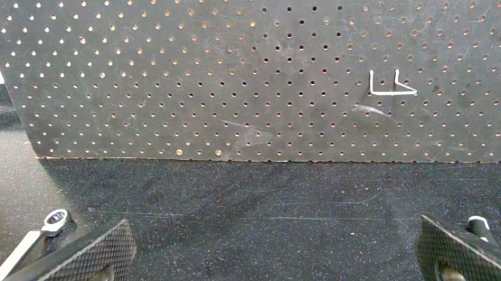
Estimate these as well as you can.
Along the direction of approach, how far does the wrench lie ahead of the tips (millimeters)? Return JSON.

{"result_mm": 146}

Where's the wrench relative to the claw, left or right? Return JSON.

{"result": "left"}

